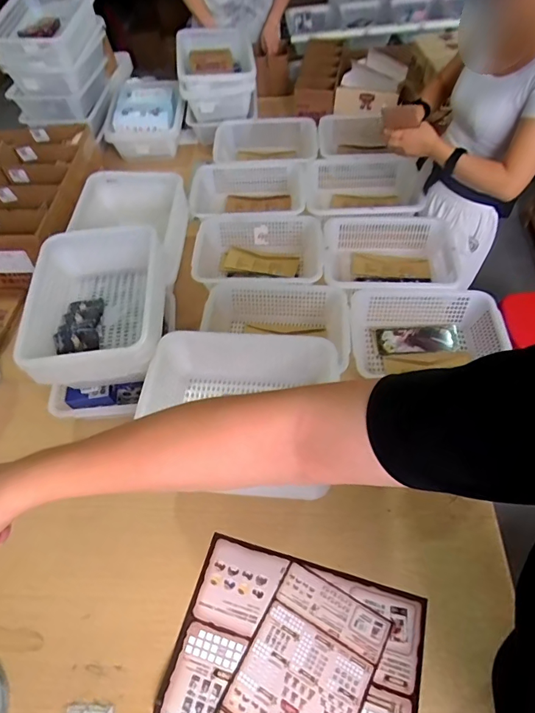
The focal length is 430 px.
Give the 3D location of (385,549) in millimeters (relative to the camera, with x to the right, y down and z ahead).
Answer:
(236, 385, 865)

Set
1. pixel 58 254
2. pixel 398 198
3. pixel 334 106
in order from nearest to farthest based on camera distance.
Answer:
pixel 58 254
pixel 398 198
pixel 334 106

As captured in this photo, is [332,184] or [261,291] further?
[332,184]

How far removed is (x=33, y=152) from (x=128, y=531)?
50.40 inches

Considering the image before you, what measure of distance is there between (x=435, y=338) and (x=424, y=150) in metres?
0.484

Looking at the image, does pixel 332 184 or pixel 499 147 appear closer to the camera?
pixel 499 147

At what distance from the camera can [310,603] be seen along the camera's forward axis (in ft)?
2.674

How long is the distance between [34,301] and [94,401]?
0.820 feet

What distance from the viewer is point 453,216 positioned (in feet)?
4.055

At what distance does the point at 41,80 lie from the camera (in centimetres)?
149.3

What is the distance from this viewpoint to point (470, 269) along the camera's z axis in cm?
131.3

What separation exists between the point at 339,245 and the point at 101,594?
1.080m

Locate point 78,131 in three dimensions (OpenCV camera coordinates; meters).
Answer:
(-0.641, -0.765, 1.471)

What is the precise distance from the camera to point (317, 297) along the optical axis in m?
1.133

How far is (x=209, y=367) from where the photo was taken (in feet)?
2.996

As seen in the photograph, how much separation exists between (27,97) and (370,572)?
185.6cm

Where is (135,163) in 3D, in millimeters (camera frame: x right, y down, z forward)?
(-534, -781, 1753)

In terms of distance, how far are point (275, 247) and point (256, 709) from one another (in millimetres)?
1120

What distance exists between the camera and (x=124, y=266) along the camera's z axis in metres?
1.065

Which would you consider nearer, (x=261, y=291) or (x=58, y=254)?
(x=58, y=254)

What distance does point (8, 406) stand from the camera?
1167mm

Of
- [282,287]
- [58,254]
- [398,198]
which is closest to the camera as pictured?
[58,254]

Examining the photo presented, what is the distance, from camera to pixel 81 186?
1.318 metres
